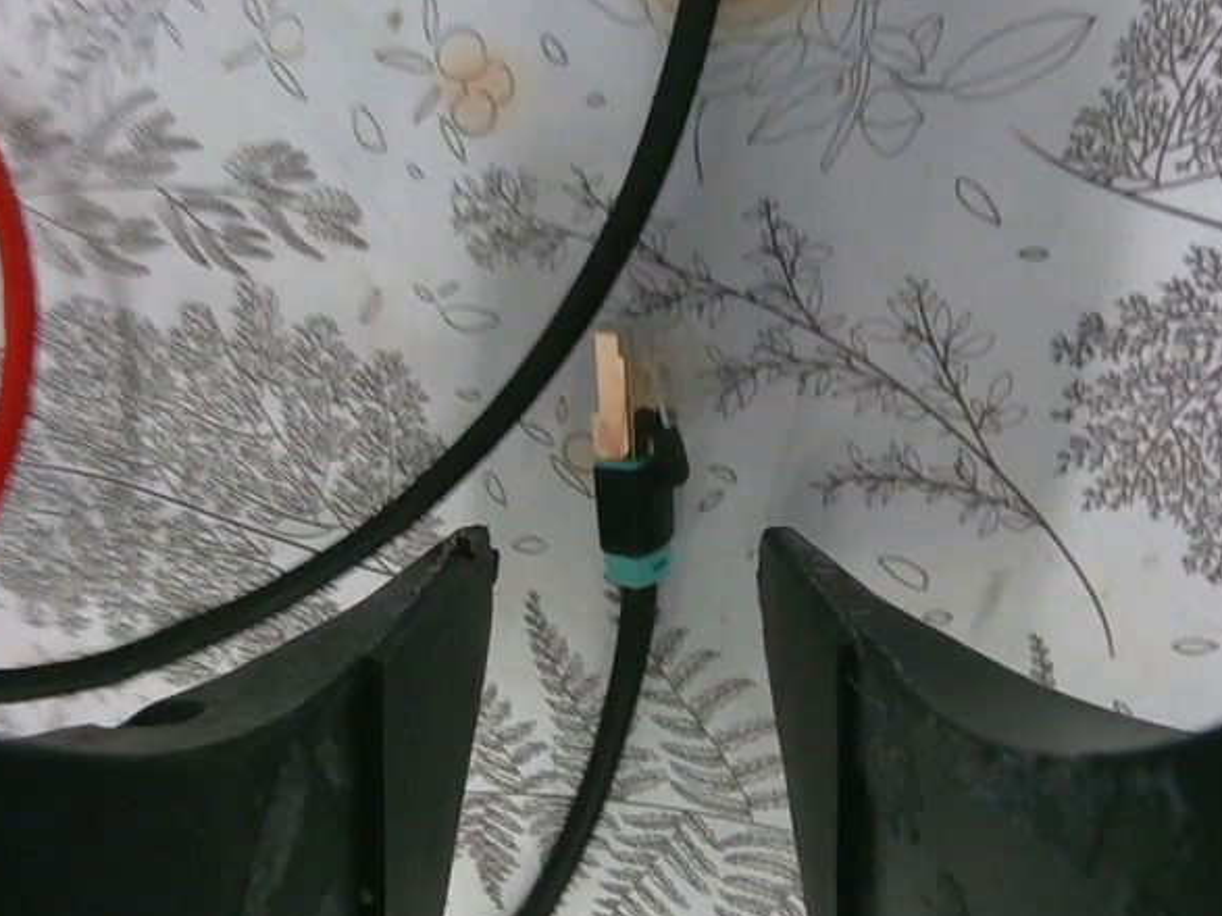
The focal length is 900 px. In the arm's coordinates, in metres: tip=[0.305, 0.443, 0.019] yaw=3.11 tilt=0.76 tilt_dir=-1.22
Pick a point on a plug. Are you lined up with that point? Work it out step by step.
Plug: at (638, 475)
Where the gripper would land if lowered vertically: (625, 548)
Gap right in the picture: about 0.004 m
Gap up in the picture: about 0.013 m
Picture right, in the arm's axes = (cos(yaw), sin(yaw)) = (cos(3.11), sin(3.11)) = (-1.000, 0.032)
Picture up, in the arm's axes = (-sin(yaw), cos(yaw)) = (-0.032, -1.000)
Move = gap right * picture right + gap up * picture up = 0.004 * (-1.000, 0.032) + 0.013 * (-0.032, -1.000) = (-0.004, -0.013) m
New position = tip + move = (0.305, 0.443) + (-0.004, -0.013) = (0.301, 0.430) m
Length of the move = sqrt((-0.004)^2 + (-0.013)^2) = 0.014 m
Lined up (within 0.02 m)? 0.014 < 0.02, so yes
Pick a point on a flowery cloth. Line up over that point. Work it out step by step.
Flowery cloth: at (1195, 242)
Where the gripper would land if lowered vertically: (625, 548)
Gap right in the picture: about 0.081 m
Gap up in the picture: about 0.050 m
Picture right, in the arm's axes = (cos(yaw), sin(yaw)) = (cos(3.11), sin(3.11)) = (-1.000, 0.032)
Picture up, in the arm's axes = (-sin(yaw), cos(yaw)) = (-0.032, -1.000)
Move = gap right * picture right + gap up * picture up = 0.081 * (-1.000, 0.032) + 0.050 * (-0.032, -1.000) = (-0.083, -0.047) m
New position = tip + move = (0.305, 0.443) + (-0.083, -0.047) = (0.222, 0.396) m
Length of the move = sqrt((-0.083)^2 + (-0.047)^2) = 0.095 m
Lined up already (within 0.02 m)? 0.095 >= 0.02, so no
